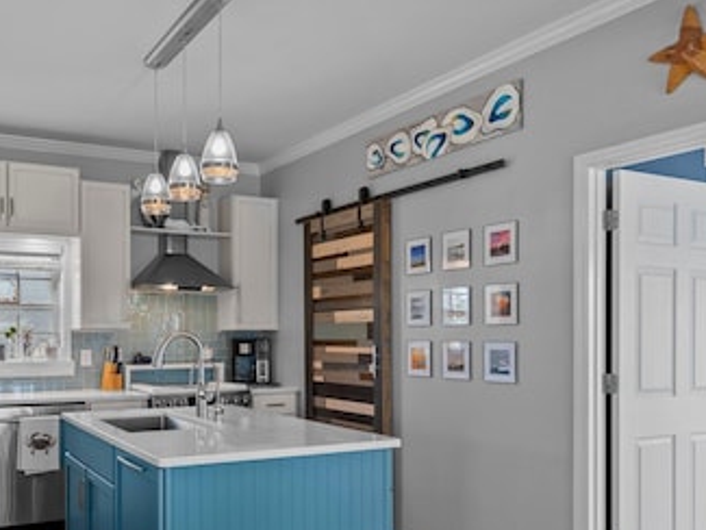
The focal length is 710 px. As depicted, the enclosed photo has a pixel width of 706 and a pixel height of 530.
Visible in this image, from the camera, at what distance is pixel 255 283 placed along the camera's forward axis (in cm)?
561

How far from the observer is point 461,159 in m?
4.15

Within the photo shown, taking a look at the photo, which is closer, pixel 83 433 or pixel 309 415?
pixel 83 433

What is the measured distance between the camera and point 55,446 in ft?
13.7

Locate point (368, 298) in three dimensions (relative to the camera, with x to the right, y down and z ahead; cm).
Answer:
(8, 23, 472)

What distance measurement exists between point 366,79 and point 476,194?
0.91 meters

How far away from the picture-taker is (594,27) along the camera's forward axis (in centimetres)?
349

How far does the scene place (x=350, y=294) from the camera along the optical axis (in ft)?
16.0

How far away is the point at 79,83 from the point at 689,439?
12.2 feet

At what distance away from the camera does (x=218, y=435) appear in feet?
8.72

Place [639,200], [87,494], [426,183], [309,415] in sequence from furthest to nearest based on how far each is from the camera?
[309,415], [426,183], [639,200], [87,494]

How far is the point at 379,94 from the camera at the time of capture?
4.47m

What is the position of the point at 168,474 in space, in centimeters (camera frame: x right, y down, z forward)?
(-60, 69, 220)

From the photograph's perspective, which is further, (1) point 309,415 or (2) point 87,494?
(1) point 309,415

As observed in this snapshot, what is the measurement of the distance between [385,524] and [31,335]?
10.8ft

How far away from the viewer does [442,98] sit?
4276mm

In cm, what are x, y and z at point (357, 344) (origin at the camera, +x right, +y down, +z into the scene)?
(1, 54, 483)

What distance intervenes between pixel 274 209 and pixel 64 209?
67.8 inches

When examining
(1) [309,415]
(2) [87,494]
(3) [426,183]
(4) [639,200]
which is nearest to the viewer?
(2) [87,494]

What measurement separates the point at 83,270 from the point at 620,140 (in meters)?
3.43

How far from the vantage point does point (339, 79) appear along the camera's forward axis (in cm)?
417

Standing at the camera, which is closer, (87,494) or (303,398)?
(87,494)

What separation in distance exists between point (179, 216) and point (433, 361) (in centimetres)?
253
